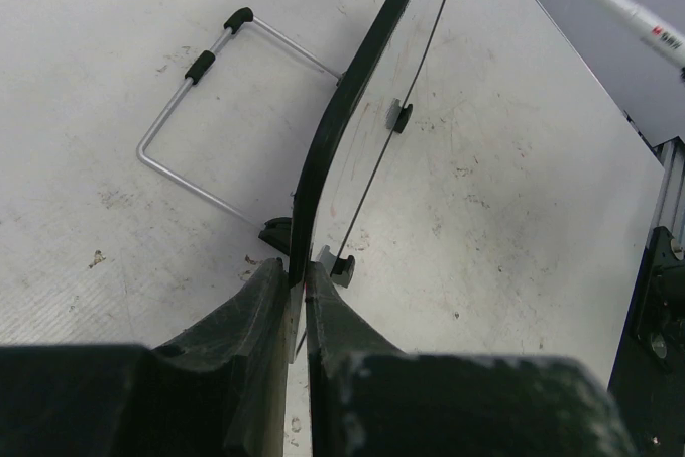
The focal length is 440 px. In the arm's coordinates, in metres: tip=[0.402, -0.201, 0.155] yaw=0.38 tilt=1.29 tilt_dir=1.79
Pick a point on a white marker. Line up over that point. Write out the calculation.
White marker: at (656, 32)
Going straight down, the gripper lands at: (192, 319)
Error right in the picture ≈ 0.139 m
Error up in the picture ≈ 0.107 m
Picture right, in the arm's axes = (cos(yaw), sin(yaw)) = (cos(0.38), sin(0.38)) = (0.929, 0.371)
Picture up, in the arm's axes = (-sin(yaw), cos(yaw)) = (-0.371, 0.929)
Move = error right × picture right + error up × picture up = 0.139 × (0.929, 0.371) + 0.107 × (-0.371, 0.929) = (0.089, 0.151) m
New position = tip + move = (0.402, -0.201) + (0.089, 0.151) = (0.491, -0.050) m
Length of the move = √(0.089² + 0.151²) = 0.175 m
Lined up before moving (within 0.02 m)? 0.175 ≥ 0.02, so no
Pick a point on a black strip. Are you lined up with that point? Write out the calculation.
Black strip: at (204, 61)
Going straight down, the gripper lands at: (192, 319)
Error right in the picture ≈ -0.012 m, ignoring height (the point only appears right of the landing spot because of the viewpoint)
Error up in the picture ≈ 0.185 m
Picture right, in the arm's axes = (cos(yaw), sin(yaw)) = (cos(0.38), sin(0.38)) = (0.929, 0.371)
Picture up, in the arm's axes = (-sin(yaw), cos(yaw)) = (-0.371, 0.929)
Move = error right × picture right + error up × picture up = -0.012 × (0.929, 0.371) + 0.185 × (-0.371, 0.929) = (-0.080, 0.167) m
New position = tip + move = (0.402, -0.201) + (-0.080, 0.167) = (0.322, -0.034) m
Length of the move = √((-0.080)² + 0.167²) = 0.185 m
Lined up (within 0.02 m)? 0.185 ≥ 0.02, so no
